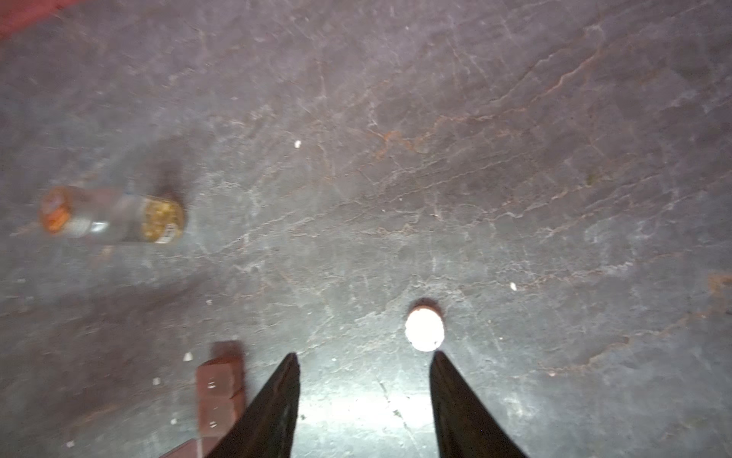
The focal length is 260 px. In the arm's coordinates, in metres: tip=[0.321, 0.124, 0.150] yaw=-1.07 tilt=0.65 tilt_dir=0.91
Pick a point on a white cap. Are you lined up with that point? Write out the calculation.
White cap: at (425, 326)
Where the gripper would land if lowered vertically: (404, 303)
Offset right in the image ≈ 0.017 m
Offset up in the image ≈ -0.015 m
Image right, in the arm's axes = (cos(yaw), sin(yaw)) = (cos(-1.07), sin(-1.07)) = (0.480, -0.877)
Image up, in the arm's axes = (-sin(yaw), cos(yaw)) = (0.877, 0.480)
Move = offset right × image right + offset up × image up = 0.017 × (0.480, -0.877) + (-0.015) × (0.877, 0.480) = (-0.005, -0.022) m
Goal = tip + move = (0.321, 0.124) + (-0.005, -0.022) = (0.316, 0.102) m
Distance to move = √((-0.005)² + (-0.022)²) = 0.023 m
Lined up (within 0.02 m)? 0.023 ≥ 0.02, so no
